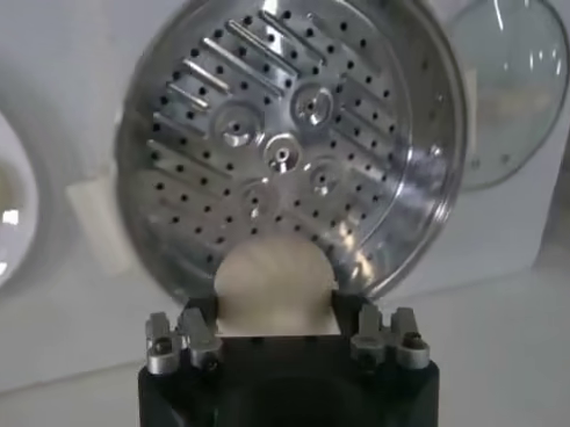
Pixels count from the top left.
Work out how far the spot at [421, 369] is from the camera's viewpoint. 0.152m
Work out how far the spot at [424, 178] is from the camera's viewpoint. 0.392m
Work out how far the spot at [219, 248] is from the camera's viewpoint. 0.384m
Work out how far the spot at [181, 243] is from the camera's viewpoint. 0.368m
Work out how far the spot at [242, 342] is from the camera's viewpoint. 0.165m
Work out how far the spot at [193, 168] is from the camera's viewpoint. 0.348m
